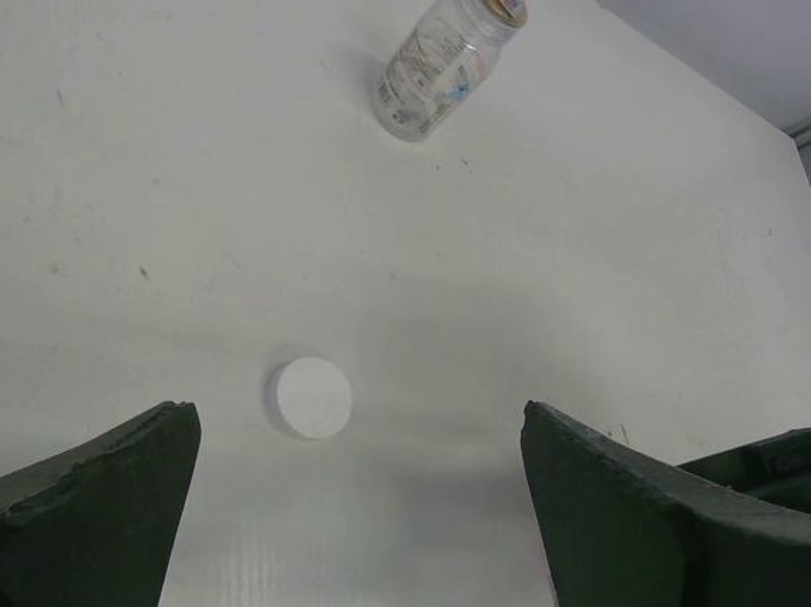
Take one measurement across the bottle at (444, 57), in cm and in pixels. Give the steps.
True size ~ 4.8 cm
Edge pixels: (411, 34), (480, 83)
Size in the image = sqrt((480 - 411)**2 + (83 - 34)**2) = 85 px
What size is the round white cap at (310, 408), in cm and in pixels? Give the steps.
True size ~ 3.8 cm
Edge pixels: (310, 357), (310, 438)
Size in the image = 438 - 357 = 81 px
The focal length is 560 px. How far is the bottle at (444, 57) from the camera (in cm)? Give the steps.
Distance from the camera = focal length * true size / size in the image = 560 * 4.8 / 85 = 31.6 cm
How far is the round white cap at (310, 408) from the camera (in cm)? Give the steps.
Distance from the camera = focal length * true size / size in the image = 560 * 3.8 / 81 = 26.3 cm
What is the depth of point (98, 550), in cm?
9.6
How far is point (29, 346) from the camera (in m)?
0.212
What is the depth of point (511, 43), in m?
0.462
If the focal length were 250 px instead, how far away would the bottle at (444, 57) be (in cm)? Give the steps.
Distance from the camera = focal length * true size / size in the image = 250 * 4.8 / 85 = 14.1 cm
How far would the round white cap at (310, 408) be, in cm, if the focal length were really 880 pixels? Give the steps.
Distance from the camera = focal length * true size / size in the image = 880 * 3.8 / 81 = 41.3 cm
